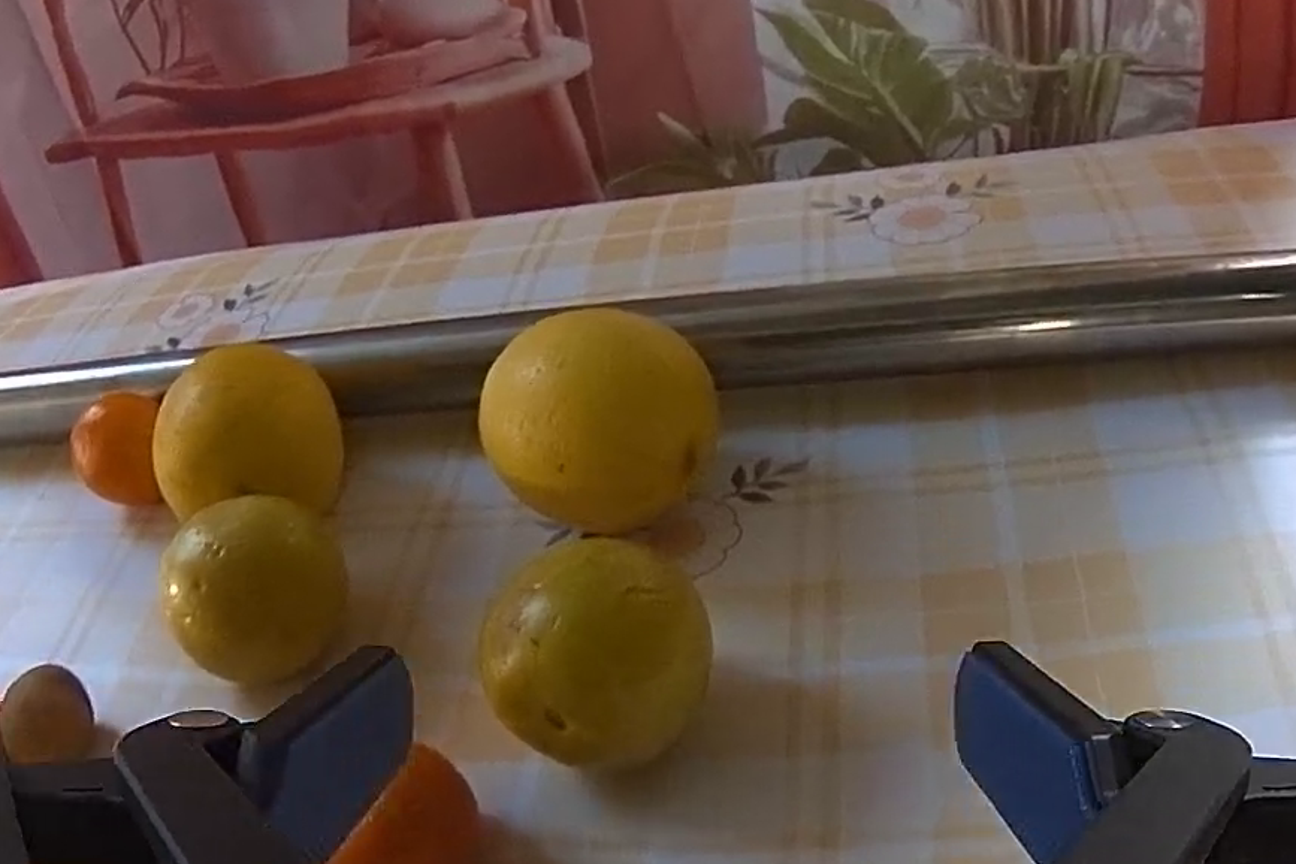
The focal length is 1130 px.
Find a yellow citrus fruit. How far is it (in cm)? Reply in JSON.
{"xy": [595, 416], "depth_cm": 25.5}
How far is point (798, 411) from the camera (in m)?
0.306
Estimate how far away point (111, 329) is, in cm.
43.7
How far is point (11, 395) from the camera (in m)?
0.359
